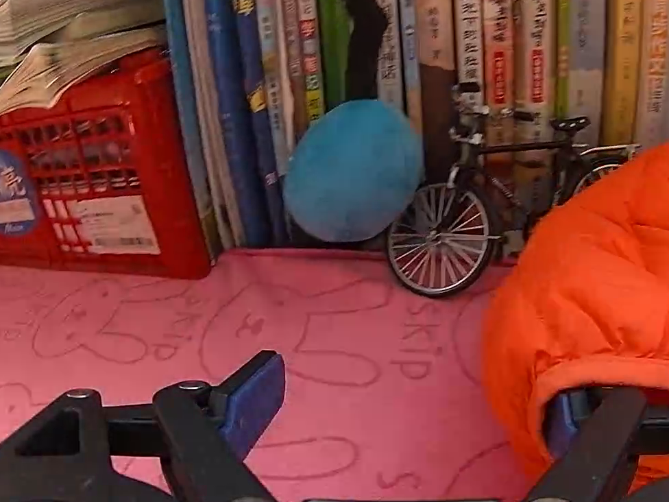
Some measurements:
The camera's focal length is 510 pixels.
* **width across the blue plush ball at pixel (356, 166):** 63 mm
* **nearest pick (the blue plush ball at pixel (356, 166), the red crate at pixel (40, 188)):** The blue plush ball
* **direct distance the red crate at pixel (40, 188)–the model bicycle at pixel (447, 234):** 276 mm
